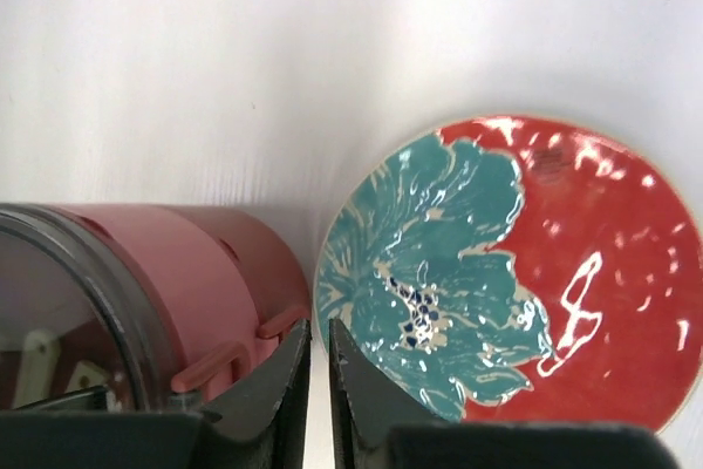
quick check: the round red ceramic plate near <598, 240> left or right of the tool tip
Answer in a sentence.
With respect to the fingers, the round red ceramic plate near <598, 240> is located on the right.
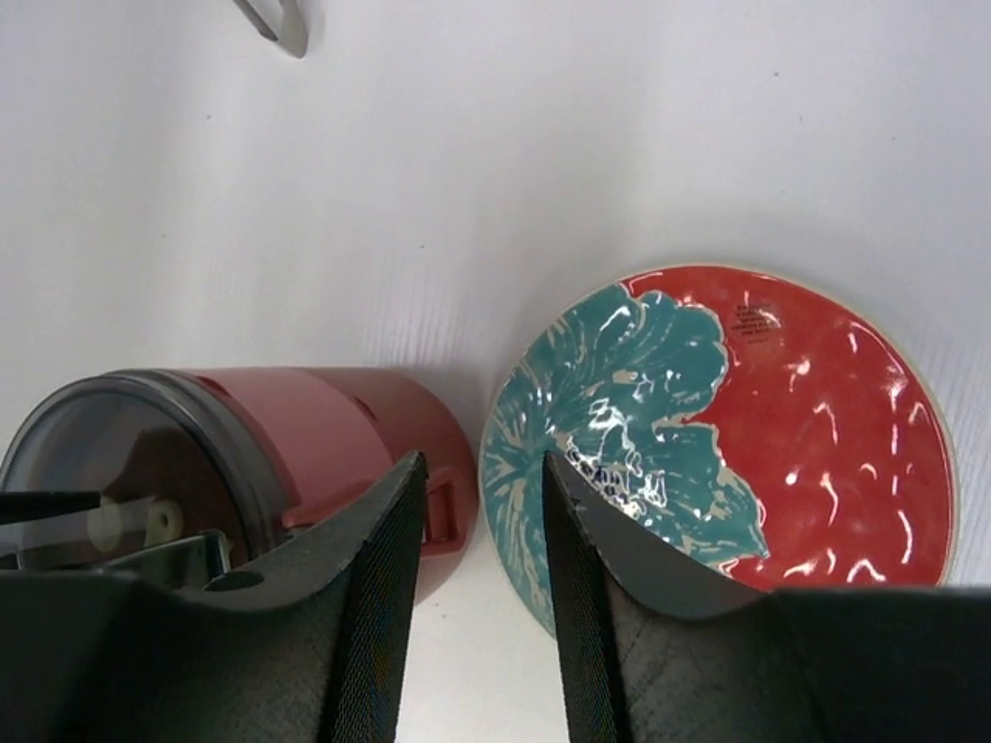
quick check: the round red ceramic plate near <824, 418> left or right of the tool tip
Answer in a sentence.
With respect to the fingers, the round red ceramic plate near <824, 418> is located on the right.
